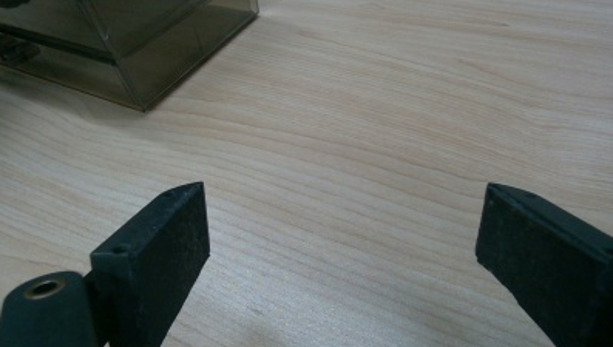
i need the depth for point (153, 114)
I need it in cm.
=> 21 centimeters
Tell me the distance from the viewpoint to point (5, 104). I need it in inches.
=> 9 inches
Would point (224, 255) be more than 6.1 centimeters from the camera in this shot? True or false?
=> true
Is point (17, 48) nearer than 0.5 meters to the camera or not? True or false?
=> true
